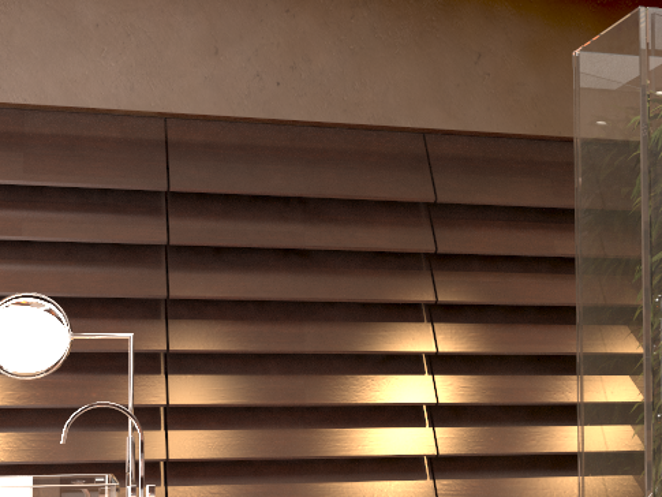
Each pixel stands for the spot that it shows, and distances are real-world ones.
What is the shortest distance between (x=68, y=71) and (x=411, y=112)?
49.2 inches

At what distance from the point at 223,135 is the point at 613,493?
7.69ft

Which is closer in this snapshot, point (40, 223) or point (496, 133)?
point (40, 223)

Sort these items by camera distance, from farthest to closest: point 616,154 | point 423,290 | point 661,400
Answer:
point 423,290 → point 616,154 → point 661,400

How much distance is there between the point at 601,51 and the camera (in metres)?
2.79

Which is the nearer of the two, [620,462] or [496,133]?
[620,462]

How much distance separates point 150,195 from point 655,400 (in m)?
2.37

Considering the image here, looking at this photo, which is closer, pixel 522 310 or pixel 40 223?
pixel 40 223

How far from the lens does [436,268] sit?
15.0ft

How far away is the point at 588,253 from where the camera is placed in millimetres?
2815

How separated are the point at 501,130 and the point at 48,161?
1691 mm

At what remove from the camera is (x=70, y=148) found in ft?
14.3

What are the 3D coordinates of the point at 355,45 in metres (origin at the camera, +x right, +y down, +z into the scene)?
(0.10, -0.76, 4.62)

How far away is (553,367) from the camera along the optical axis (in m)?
4.62

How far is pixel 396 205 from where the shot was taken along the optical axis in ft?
15.1

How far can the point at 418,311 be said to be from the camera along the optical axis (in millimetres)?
4548

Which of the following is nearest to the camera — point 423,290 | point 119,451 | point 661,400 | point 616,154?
point 661,400

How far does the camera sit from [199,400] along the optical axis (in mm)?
4254

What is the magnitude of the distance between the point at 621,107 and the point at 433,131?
204 cm

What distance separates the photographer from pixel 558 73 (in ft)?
15.7

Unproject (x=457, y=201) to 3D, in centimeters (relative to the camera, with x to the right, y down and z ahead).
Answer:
(48, -18, 455)

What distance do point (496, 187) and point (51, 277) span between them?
1667 millimetres

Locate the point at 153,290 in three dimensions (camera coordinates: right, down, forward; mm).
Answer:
(-616, 148, 4273)
